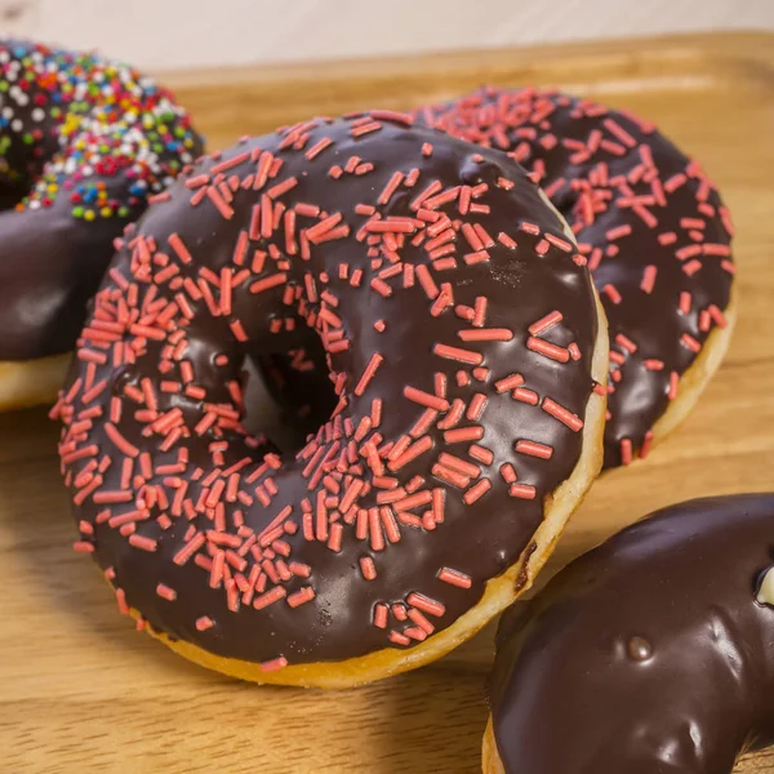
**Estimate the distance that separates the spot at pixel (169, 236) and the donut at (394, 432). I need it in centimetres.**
5.4

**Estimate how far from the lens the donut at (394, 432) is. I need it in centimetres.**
22.1

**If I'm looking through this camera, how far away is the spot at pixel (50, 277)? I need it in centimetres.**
25.9

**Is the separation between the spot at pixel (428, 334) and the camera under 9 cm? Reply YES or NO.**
NO

